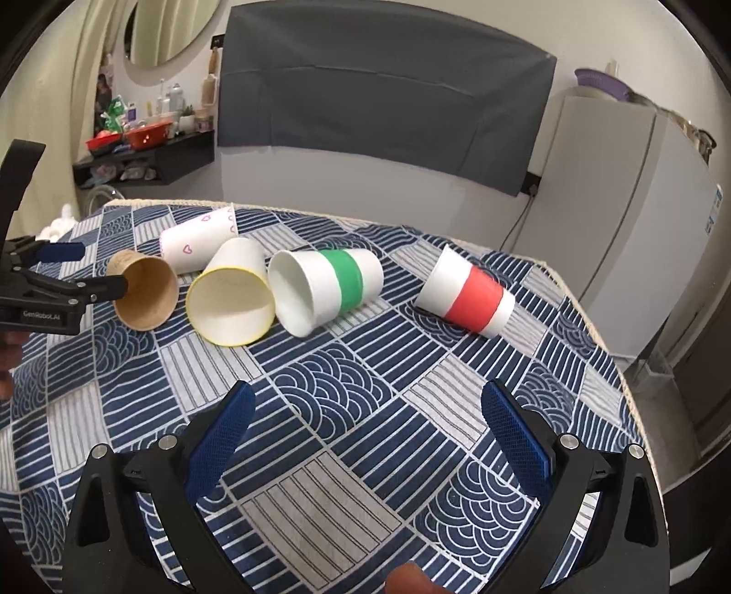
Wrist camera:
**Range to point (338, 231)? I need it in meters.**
0.40 m

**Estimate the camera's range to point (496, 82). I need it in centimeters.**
63 cm

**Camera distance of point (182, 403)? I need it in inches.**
7 in

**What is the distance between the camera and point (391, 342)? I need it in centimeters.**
26 cm

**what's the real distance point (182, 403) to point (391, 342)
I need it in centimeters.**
19 cm

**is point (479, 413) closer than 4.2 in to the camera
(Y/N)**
N

